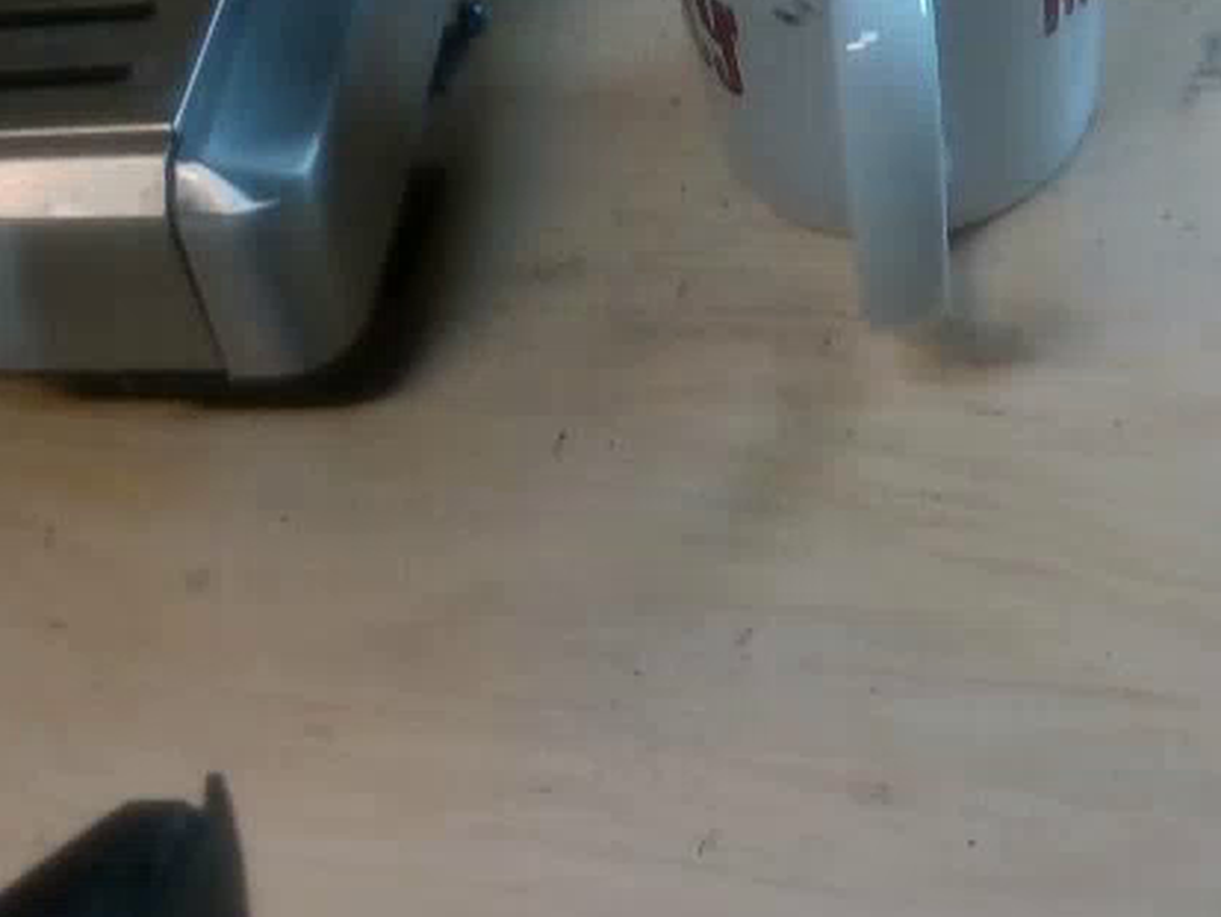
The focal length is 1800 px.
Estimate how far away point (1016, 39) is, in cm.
32.2
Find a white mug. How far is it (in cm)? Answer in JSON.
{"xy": [1027, 84], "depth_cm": 33.3}
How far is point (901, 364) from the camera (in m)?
0.343
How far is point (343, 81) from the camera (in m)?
0.332
